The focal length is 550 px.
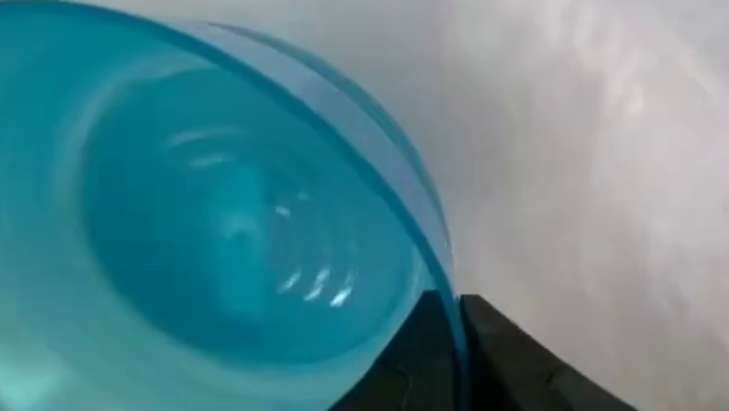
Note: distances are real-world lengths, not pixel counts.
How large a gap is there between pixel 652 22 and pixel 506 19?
0.039m

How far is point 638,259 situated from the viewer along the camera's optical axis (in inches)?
6.37

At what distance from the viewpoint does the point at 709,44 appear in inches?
5.58

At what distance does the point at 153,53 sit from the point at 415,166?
0.235 ft

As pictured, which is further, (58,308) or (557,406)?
(58,308)

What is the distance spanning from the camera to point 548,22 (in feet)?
0.466

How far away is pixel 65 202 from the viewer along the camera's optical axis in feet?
0.464

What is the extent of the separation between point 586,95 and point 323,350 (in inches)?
3.97

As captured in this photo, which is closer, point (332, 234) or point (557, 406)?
point (557, 406)

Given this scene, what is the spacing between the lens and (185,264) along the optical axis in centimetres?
14.8

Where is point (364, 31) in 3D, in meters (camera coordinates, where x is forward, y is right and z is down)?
(0.144, 0.000, -0.045)

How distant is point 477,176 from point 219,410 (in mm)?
96

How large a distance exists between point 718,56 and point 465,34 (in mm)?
69

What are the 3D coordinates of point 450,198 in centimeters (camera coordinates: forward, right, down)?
(15.7, 2.5, -0.2)

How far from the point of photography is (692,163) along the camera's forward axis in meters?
0.152

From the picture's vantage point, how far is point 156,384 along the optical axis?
5.89 inches

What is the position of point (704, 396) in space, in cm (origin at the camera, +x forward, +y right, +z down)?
(17.4, 11.5, 6.5)

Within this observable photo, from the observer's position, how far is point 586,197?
0.511 feet

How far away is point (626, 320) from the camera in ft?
0.551

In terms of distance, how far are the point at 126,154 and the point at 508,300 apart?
11.5 centimetres
